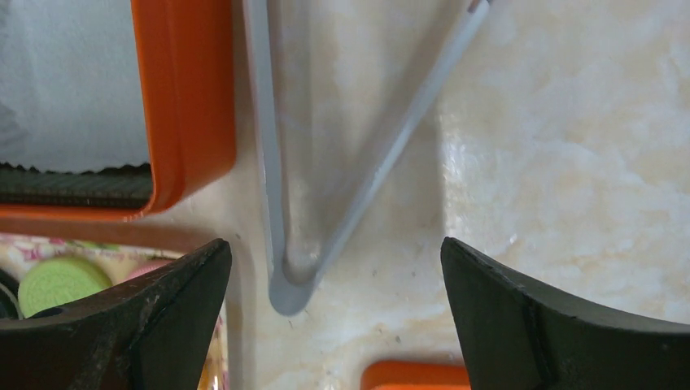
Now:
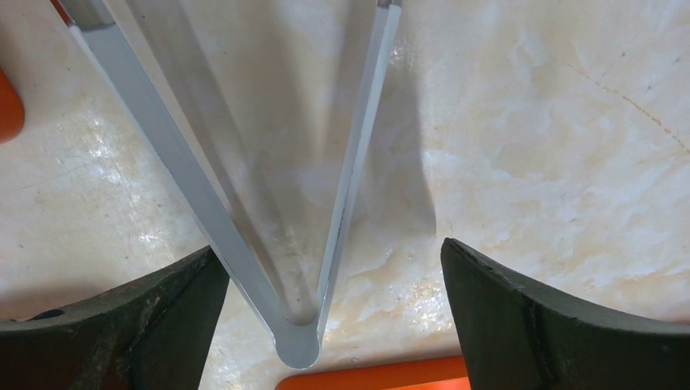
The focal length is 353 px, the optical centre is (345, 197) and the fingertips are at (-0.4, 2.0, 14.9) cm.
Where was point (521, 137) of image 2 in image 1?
[660, 144]
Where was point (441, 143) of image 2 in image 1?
[581, 137]
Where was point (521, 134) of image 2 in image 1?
[659, 141]
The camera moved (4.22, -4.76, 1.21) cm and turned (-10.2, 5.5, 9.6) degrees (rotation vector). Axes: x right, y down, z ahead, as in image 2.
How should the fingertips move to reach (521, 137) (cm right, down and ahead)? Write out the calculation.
Match in image 1: (660, 144)
Lens distortion: small
Corrected for the turn = (660, 144) rotated by (10.2, -5.5, -9.6) degrees = (601, 35)
Disparity in y = 35 − 137 = -102 px
Pixels from centre = 35 − 197 = -162 px
Depth = (focal length × move down − pixels from centre × move ahead) ÷ disparity = (353 × (-4.76) − (-162) × 1.21) ÷ (-102) = (-1680.28 − (-196.02)) ÷ (-102) = -1484.26 ÷ (-102) = 14.6 cm
Right of the camera = (x − centre x) × depth ÷ focal length = (521 − 345) × 14.6 ÷ 353 = 7.3 cm
Down from the camera = (y − centre y) × depth ÷ focal length = (137 − 197) × 14.6 ÷ 353 = -2.5 cm
From the fingertips = (right, down, depth) − fingertips = (7.3, -2.5, 14.6) − (-0.4, 2.0, 14.9) = (7.7, -4.5, -0.3) cm
Between the fingers? no
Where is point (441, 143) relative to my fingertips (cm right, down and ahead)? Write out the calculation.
Match in image 1: (581, 137)
Lens distortion: small
Corrected for the turn = (581, 137) rotated by (10.2, -5.5, -9.6) degrees = (528, 39)
Disparity in y = 39 − 143 = -104 px
Pixels from centre = 39 − 197 = -158 px
Depth = (focal length × move down − pixels from centre × move ahead) ÷ disparity = (353 × (-4.76) − (-158) × 1.21) ÷ (-104) = (-1680.28 − (-191.18)) ÷ (-104) = -1489.1 ÷ (-104) = 14.3 cm
Right of the camera = (x − centre x) × depth ÷ focal length = (441 − 345) × 14.3 ÷ 353 = 3.9 cm
Down from the camera = (y − centre y) × depth ÷ focal length = (143 − 197) × 14.3 ÷ 353 = -2.2 cm
From the fingertips = (right, down, depth) − fingertips = (3.9, -2.2, 14.3) − (-0.4, 2.0, 14.9) = (4.3, -4.2, -0.6) cm
Between the fingers? no
